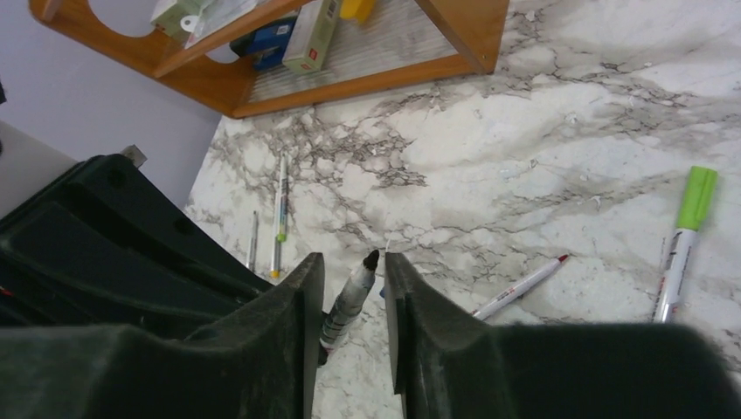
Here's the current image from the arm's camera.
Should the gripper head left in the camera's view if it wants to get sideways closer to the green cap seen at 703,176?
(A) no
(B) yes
(A)

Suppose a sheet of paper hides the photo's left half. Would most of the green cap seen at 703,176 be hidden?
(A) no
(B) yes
(A)

